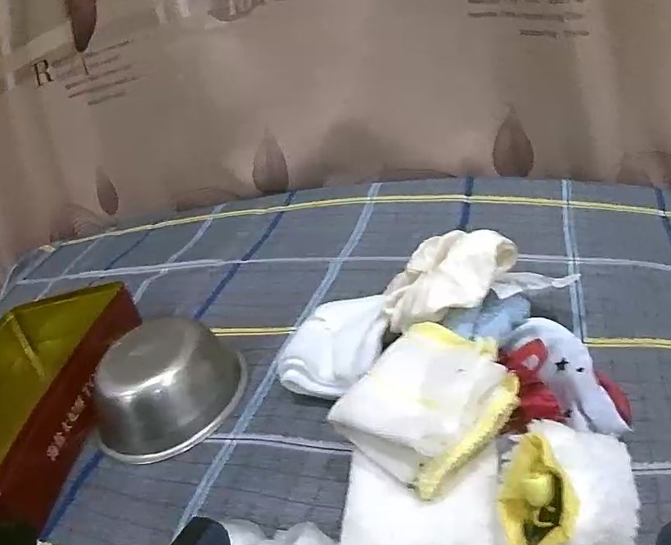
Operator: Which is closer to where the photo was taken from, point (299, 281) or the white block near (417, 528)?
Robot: white block near (417, 528)
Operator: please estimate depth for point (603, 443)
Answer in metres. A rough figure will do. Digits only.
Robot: 0.16
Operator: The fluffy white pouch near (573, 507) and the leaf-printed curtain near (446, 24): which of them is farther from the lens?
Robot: leaf-printed curtain
